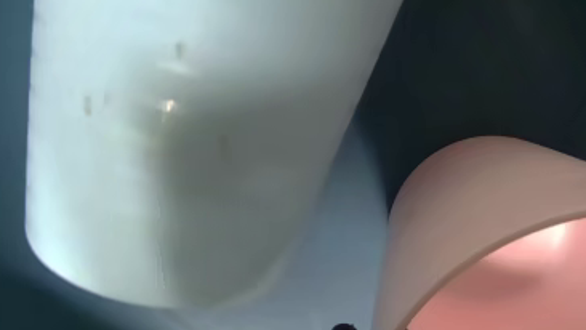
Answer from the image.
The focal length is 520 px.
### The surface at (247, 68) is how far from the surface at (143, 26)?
0.7 in

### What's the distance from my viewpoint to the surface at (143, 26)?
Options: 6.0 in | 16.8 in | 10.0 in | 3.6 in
3.6 in

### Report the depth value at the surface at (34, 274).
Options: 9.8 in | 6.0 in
6.0 in

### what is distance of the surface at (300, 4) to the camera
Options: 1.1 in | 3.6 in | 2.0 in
3.6 in

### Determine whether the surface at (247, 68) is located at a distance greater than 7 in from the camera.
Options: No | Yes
No

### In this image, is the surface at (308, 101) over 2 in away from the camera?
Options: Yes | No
Yes

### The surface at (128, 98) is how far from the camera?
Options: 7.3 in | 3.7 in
3.7 in

